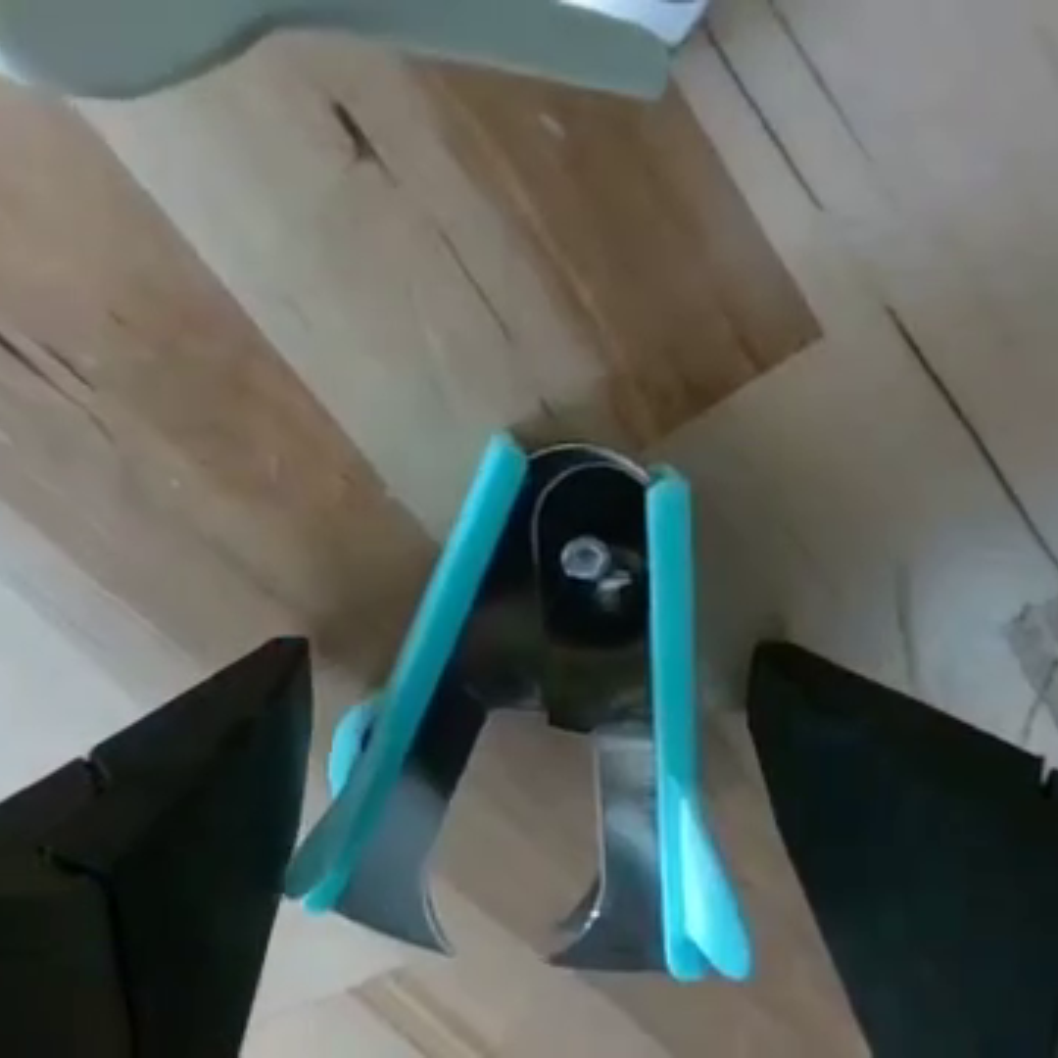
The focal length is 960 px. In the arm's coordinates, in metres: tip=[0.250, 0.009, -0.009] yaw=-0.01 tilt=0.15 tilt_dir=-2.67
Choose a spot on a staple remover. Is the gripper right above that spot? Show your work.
Staple remover: at (545, 721)
Spot straight below the gripper: (545, 703)
Gap right in the picture ≈ 0.000 m
Gap up in the picture ≈ 0.001 m
Picture right, in the arm's axes = (cos(yaw), sin(yaw)) = (cos(-0.01), sin(-0.01)) = (1.000, -0.010)
Picture up, in the arm's axes = (-sin(yaw), cos(yaw)) = (0.010, 1.000)
Move = gap right × picture right + gap up × picture up = 0.000 × (1.000, -0.010) + 0.001 × (0.010, 1.000) = (0.000, 0.001) m
New position = tip + move = (0.250, 0.009) + (0.000, 0.001) = (0.250, 0.010) m
Distance to move = √(0.000² + 0.001²) = 0.001 m
Lined up (within 0.02 m)? 0.001 < 0.02, so yes
